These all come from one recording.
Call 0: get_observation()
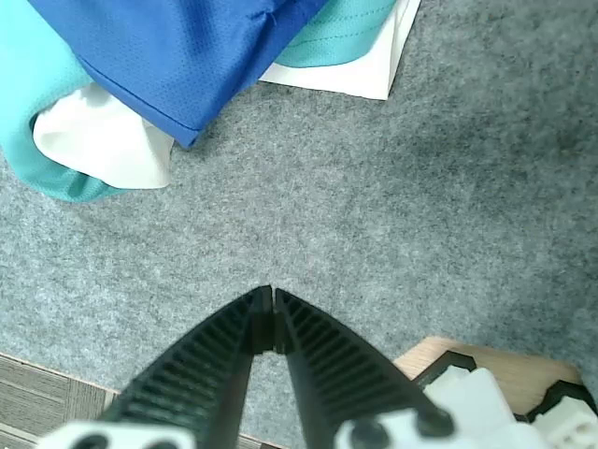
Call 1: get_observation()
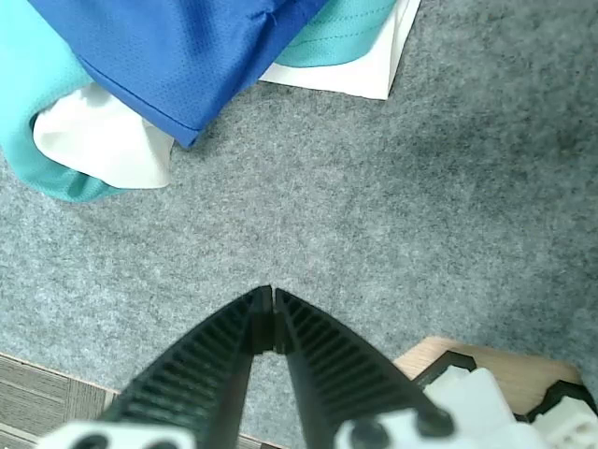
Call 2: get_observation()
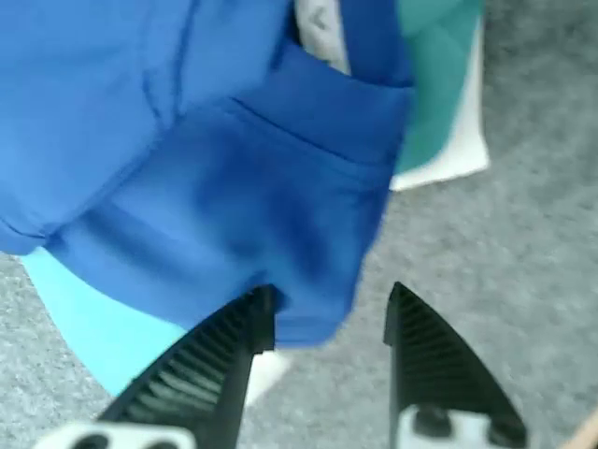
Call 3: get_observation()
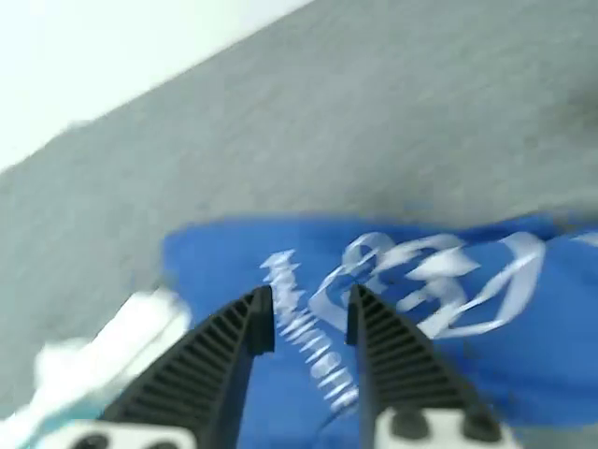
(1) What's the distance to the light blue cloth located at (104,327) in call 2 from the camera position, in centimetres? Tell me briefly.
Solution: Depth: 13.4 centimeters.
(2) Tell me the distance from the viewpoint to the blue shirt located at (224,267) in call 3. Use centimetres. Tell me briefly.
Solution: 34.0 centimeters from the camera.
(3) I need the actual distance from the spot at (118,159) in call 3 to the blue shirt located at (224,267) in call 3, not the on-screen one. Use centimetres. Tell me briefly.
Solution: Best guess: 16.4 centimeters.
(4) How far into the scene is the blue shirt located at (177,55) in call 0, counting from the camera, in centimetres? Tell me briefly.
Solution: Roughly 14.0 centimeters from the viewpoint.
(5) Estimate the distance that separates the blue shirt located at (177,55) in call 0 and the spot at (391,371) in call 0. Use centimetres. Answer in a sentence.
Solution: It's about 11.6 centimeters.
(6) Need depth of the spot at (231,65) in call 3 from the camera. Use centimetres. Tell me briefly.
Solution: Roughly 42.5 centimeters from the viewpoint.
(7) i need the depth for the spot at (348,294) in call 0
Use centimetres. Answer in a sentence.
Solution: I'd say 22.1 centimeters.
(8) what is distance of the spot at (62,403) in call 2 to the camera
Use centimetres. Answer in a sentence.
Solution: It's 24.8 centimeters away.
